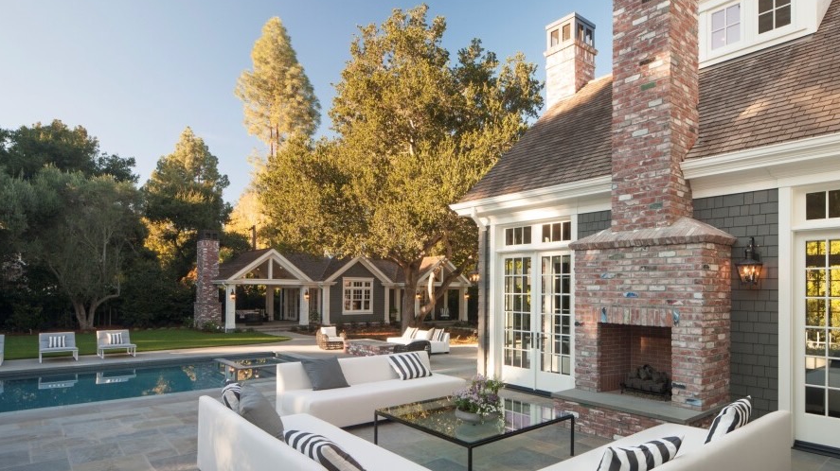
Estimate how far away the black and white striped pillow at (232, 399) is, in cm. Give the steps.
Edge pixels: (235, 382), (233, 411)
True size ≈ 25.5 cm
Apparent size = sqrt((235 - 233)^2 + (411 - 382)^2) = 29 px
Focal length ≈ 500 px
Distance = focal length * true size / apparent size = 500 * 25.5 / 29 = 439.7 cm
